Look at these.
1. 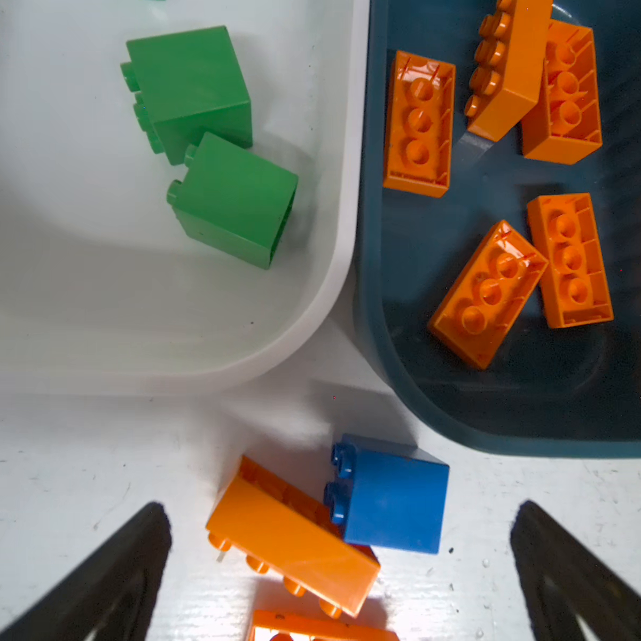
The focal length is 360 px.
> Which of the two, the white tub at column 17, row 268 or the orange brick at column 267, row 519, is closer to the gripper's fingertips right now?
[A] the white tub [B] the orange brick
[B] the orange brick
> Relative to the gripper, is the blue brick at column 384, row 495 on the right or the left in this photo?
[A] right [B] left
[A] right
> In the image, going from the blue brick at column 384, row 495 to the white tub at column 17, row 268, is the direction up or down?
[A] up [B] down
[A] up
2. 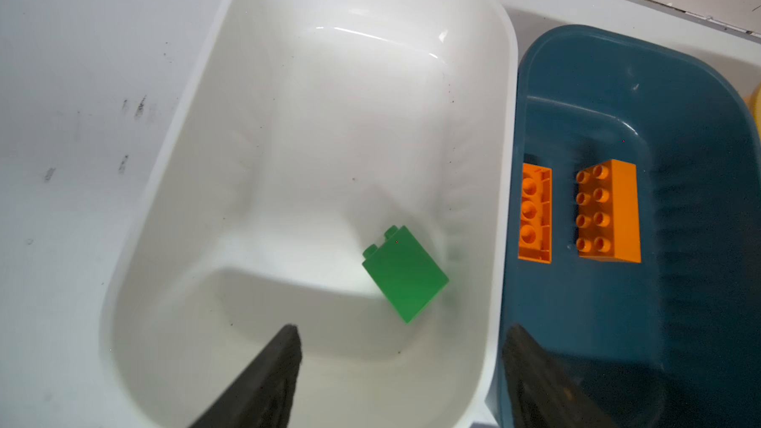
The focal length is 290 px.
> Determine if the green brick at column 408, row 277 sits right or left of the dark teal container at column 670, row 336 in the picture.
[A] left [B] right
[A] left
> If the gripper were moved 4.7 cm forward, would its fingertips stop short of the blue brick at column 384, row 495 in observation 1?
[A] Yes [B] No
[B] No
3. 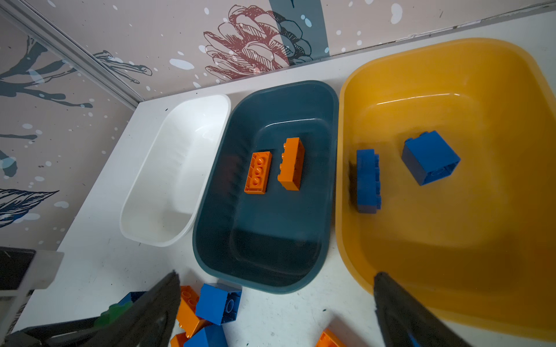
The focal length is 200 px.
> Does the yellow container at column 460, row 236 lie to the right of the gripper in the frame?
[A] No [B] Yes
[B] Yes
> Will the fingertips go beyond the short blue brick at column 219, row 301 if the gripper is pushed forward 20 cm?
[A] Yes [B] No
[A] Yes
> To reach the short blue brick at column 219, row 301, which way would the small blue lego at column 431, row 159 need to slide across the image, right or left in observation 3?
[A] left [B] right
[A] left
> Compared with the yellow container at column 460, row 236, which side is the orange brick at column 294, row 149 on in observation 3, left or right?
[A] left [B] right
[A] left
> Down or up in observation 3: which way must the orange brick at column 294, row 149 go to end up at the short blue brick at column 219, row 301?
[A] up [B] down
[B] down
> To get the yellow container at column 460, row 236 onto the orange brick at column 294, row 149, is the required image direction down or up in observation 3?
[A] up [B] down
[A] up
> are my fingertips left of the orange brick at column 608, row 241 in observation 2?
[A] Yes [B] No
[A] Yes
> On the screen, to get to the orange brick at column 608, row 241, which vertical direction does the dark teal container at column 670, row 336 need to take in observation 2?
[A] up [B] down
[A] up
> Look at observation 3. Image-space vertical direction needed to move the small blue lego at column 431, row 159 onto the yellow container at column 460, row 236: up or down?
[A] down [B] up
[A] down
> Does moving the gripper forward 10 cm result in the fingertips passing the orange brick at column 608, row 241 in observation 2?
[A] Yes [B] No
[A] Yes
